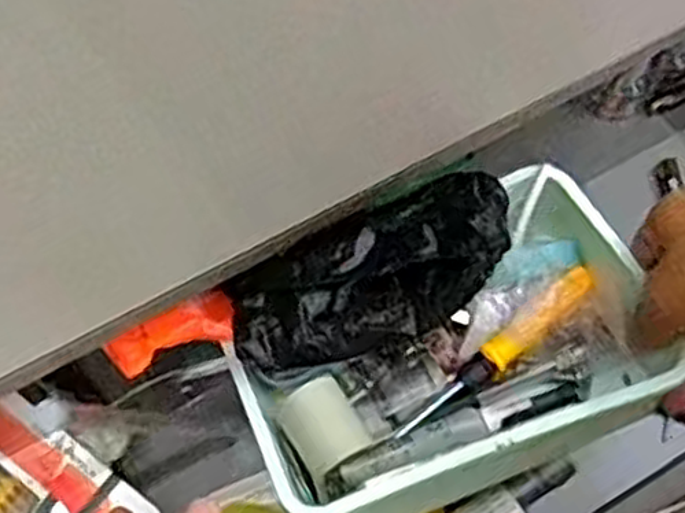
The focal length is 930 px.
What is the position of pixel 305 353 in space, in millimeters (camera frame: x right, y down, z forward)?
(-18, 47, 453)

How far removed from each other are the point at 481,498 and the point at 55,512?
0.795ft

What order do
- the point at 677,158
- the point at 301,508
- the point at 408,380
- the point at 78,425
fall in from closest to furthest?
the point at 301,508 → the point at 408,380 → the point at 78,425 → the point at 677,158

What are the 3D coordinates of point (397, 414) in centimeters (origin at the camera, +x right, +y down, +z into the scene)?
(2.8, 8.2, 47.8)

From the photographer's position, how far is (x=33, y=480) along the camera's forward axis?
493 mm

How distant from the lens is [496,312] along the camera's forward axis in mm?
480

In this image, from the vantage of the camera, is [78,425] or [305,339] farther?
[78,425]

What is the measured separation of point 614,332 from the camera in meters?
0.48

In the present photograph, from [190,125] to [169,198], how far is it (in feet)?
0.20

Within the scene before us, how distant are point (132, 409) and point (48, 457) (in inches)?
3.43

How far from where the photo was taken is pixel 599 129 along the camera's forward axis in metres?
0.72

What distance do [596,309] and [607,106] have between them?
30.5 cm

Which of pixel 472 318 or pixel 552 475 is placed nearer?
pixel 472 318

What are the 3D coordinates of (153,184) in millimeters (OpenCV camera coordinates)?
(-145, -55, 708)

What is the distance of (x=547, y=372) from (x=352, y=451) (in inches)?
4.45

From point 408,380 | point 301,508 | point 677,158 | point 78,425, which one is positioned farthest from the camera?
point 677,158

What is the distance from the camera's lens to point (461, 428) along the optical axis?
18.02 inches

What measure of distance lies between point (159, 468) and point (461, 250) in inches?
10.04

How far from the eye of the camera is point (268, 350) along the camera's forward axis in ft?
1.50

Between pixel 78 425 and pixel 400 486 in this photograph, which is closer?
pixel 400 486

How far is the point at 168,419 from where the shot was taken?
0.58 meters

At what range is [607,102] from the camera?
738 millimetres

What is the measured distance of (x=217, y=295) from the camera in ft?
1.62
